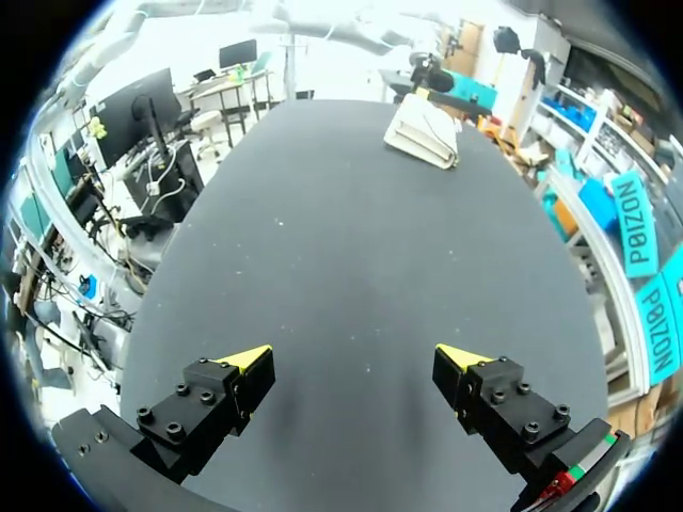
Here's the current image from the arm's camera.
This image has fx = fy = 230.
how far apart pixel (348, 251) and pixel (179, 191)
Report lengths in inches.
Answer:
46.7
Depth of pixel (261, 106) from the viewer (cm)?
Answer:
246.6
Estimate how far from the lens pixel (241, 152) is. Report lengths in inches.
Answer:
14.8
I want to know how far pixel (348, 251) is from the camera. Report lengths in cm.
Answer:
25.0
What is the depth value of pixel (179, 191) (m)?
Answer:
0.897
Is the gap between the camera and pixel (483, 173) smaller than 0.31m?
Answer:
no
